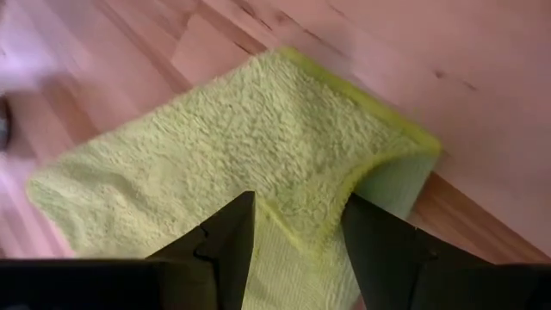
Input: Which way and how far, horizontally and vertically, to line the fingers up with the cloth seen at (293, 229), in meters?
Output: 0.003 m left and 0.019 m down in the gripper's frame.
